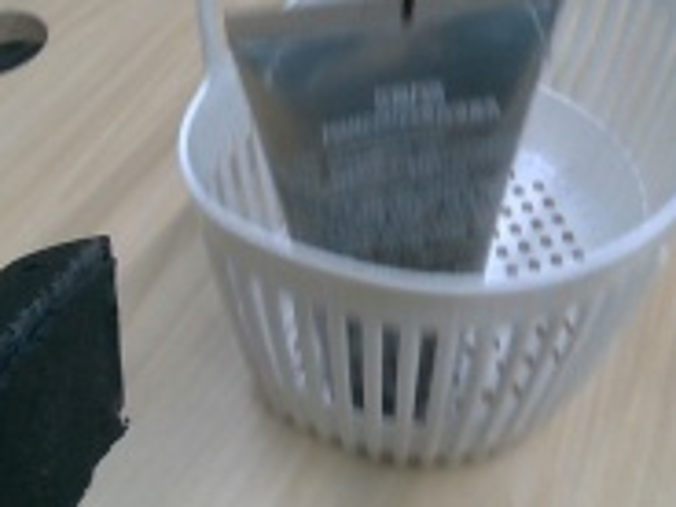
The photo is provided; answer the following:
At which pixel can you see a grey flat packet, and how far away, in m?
(405,119), 0.153 m

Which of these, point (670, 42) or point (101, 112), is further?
point (101, 112)

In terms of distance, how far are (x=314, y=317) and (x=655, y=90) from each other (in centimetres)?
13.7

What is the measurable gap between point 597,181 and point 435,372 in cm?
13.0

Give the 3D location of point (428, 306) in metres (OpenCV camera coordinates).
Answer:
(0.018, 0.010, 0.158)

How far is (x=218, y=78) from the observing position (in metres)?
0.190

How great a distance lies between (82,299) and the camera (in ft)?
0.291

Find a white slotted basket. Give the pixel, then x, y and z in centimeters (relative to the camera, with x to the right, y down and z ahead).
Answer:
[604, 119], at (9.2, -4.7, 27.2)

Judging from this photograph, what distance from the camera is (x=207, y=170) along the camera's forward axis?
0.620ft

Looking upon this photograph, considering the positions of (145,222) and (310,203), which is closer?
(310,203)

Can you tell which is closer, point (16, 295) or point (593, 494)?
point (16, 295)

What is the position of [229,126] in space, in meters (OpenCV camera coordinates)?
(-0.027, -0.032, 0.200)

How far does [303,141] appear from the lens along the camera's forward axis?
152 mm

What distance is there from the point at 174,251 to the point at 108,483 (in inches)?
3.36

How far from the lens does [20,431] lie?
0.076m

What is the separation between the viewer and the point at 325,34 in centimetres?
13.6

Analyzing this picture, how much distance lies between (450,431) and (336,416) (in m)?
0.031

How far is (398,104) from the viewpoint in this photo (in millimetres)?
150

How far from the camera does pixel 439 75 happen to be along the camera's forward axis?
0.147 m
